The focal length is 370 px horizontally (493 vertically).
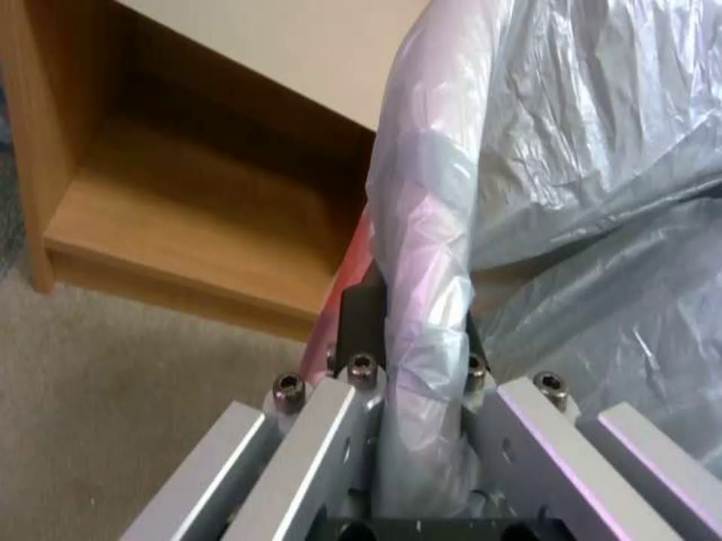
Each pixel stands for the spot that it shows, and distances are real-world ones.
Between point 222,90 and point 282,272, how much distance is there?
0.271m

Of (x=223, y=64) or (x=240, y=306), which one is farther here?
(x=223, y=64)

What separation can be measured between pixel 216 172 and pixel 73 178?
16.6 cm

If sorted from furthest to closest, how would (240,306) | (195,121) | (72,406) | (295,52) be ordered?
(195,121) → (240,306) → (72,406) → (295,52)

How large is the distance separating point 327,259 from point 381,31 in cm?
29.1

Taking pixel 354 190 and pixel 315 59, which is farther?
pixel 354 190

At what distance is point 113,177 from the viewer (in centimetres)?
43.7

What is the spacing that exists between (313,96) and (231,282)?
0.212 m

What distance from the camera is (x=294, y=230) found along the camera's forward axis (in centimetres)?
53.8

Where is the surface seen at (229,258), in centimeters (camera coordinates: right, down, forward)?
(-16.5, -1.1, 45.9)

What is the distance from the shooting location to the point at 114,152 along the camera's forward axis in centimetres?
45.5

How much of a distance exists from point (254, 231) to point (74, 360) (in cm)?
22.5

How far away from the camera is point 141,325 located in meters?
0.434

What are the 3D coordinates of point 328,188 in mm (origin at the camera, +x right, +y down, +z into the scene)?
(-56, -105, 626)

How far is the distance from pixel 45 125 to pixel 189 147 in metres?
0.203

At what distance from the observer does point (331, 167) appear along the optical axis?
661 mm

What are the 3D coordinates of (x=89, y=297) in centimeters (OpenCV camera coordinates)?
(-31.3, 2.3, 42.1)

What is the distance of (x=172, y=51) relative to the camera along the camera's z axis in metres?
0.551

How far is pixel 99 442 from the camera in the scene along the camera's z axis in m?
0.360

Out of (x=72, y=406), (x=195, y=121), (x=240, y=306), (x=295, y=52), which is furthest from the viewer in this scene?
(x=195, y=121)

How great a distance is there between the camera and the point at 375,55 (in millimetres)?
297

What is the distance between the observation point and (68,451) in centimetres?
34.6
